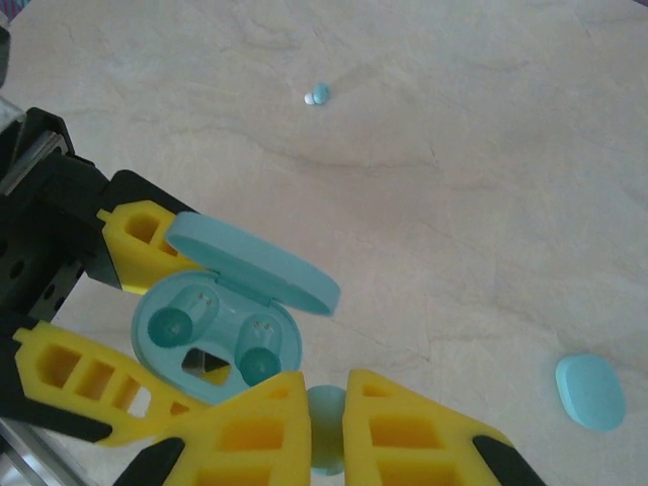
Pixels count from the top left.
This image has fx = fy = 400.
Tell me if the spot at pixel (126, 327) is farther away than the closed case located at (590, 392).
Yes
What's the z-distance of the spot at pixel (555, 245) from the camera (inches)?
Roughly 14.5 in
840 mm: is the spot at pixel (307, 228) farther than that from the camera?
No
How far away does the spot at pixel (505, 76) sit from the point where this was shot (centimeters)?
Roughly 40.7 cm
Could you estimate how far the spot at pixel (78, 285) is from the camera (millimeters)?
Roughly 408 mm
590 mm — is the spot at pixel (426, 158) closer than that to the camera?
Yes
